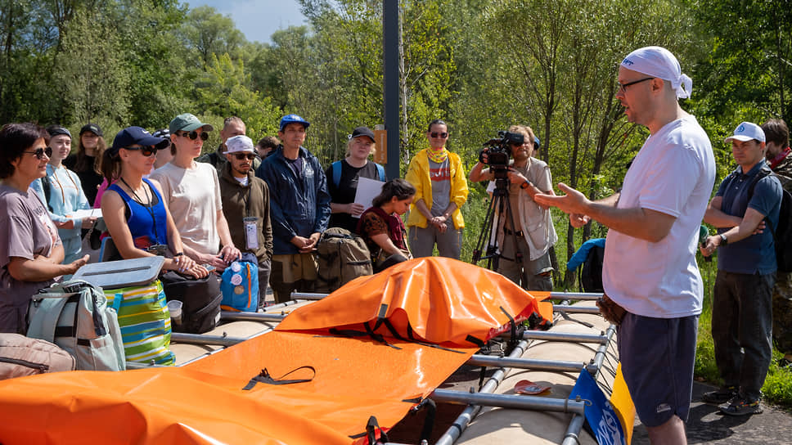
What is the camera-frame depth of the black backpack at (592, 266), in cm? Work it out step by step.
Edge pixels: (594, 246), (592, 292)
Real size across the view ≈ 36.9 cm
Size in the image = √((594 - 592)² + (292 - 246)²) = 46 px
Focal length ≈ 620 px
Depth = focal length × real size / size in the image = 620 × 36.9 / 46 = 497.3 cm
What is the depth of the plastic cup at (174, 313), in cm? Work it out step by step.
Edge pixels: (177, 300), (176, 324)
Real size across the view ≈ 13.7 cm
Size in the image = √((177 - 176)² + (324 - 300)²) = 24 px
Depth = focal length × real size / size in the image = 620 × 13.7 / 24 = 353.9 cm
